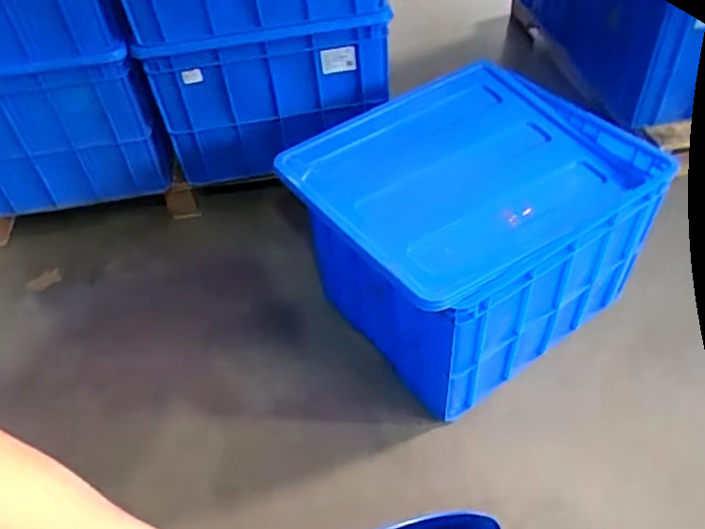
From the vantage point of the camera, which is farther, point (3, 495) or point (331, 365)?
point (331, 365)

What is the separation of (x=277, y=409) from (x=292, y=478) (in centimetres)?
14.8

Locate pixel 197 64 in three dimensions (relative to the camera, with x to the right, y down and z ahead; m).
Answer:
(-0.344, -0.445, 1.332)

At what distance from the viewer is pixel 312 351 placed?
140.7cm

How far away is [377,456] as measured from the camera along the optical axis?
1.185 metres

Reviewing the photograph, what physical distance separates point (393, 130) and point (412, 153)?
7.2 centimetres

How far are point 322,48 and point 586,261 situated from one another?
2.401ft

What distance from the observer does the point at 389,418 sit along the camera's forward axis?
1.239 m

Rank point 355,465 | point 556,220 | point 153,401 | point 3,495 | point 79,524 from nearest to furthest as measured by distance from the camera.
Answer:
point 3,495 < point 79,524 < point 556,220 < point 355,465 < point 153,401

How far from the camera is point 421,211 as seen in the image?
112.4 centimetres

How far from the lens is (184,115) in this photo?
1.441m

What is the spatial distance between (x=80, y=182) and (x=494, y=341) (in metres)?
1.083

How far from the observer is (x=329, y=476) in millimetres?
1205

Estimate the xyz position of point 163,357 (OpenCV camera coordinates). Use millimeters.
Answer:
(-448, 220, 1415)

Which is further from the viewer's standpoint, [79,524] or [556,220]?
[556,220]

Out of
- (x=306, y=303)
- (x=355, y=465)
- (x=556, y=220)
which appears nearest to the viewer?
(x=556, y=220)

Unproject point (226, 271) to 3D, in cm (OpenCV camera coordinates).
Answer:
(-32.9, 1.8, 155.9)

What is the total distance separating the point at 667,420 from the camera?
1.068 meters

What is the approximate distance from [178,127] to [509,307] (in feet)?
2.943

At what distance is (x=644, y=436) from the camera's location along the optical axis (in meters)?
1.072

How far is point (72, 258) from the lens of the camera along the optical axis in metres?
1.696

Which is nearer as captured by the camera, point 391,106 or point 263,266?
point 391,106

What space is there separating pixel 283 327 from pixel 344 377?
21.3 centimetres
